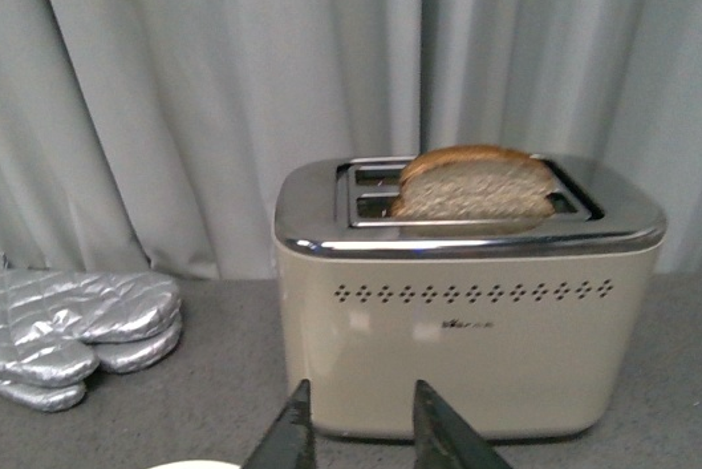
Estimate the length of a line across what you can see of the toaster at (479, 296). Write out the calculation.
True span ≈ 23.1 cm
Opposite edges: (280, 296), (642, 296)
Span in the image = 642 − 280 = 362 px
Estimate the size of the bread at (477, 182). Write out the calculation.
True span ≈ 9.7 cm
Opposite edges: (400, 182), (554, 182)
Span in the image = 554 − 400 = 154 px
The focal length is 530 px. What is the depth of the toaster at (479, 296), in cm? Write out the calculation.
Depth = focal length × true span ÷ span in the image = 530 × 23.1 ÷ 362 = 33.8 cm
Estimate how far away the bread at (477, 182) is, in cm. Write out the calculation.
Depth = focal length × true span ÷ span in the image = 530 × 9.7 ÷ 154 = 33.4 cm
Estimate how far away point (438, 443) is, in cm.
8.1
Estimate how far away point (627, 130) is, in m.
0.564
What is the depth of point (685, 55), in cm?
50.1
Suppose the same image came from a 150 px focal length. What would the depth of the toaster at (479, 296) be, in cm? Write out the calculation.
Depth = focal length × true span ÷ span in the image = 150 × 23.1 ÷ 362 = 9.6 cm
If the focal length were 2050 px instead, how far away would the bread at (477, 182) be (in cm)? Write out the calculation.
Depth = focal length × true span ÷ span in the image = 2050 × 9.7 ÷ 154 = 129.1 cm
